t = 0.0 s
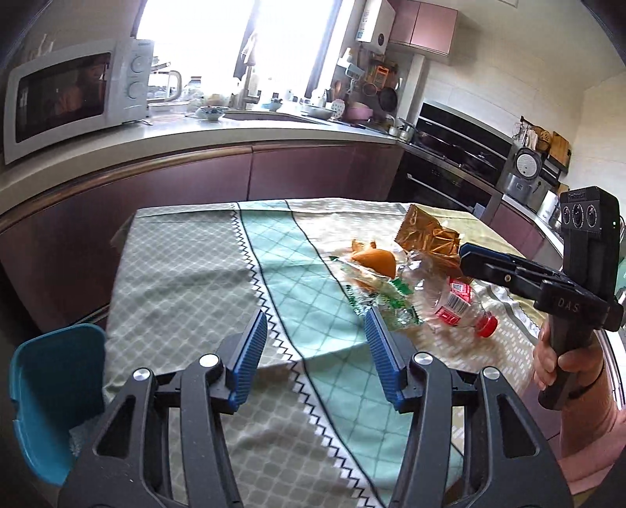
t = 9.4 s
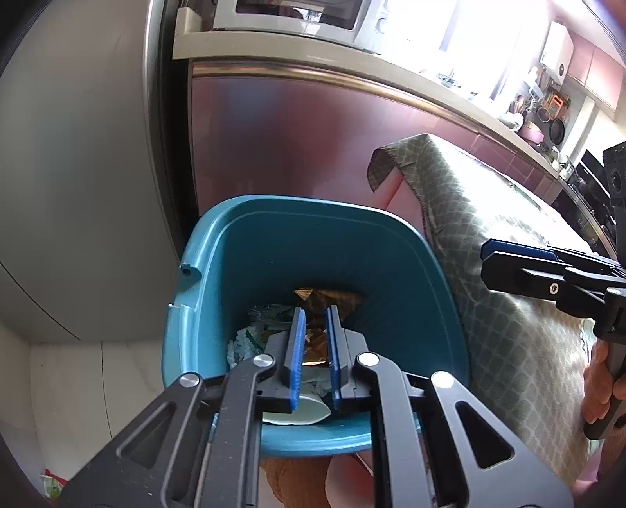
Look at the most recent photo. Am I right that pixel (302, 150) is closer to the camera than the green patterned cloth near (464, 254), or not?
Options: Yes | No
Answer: No
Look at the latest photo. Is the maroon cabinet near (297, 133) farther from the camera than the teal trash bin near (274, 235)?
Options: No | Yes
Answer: Yes
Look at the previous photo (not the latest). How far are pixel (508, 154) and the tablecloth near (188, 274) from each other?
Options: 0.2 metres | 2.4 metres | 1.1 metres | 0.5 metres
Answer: 2.4 metres
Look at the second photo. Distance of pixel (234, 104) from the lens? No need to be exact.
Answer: 0.3 metres
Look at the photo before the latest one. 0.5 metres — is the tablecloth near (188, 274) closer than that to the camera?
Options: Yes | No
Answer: Yes
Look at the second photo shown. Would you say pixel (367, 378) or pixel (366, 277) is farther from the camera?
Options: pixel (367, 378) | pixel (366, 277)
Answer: pixel (366, 277)
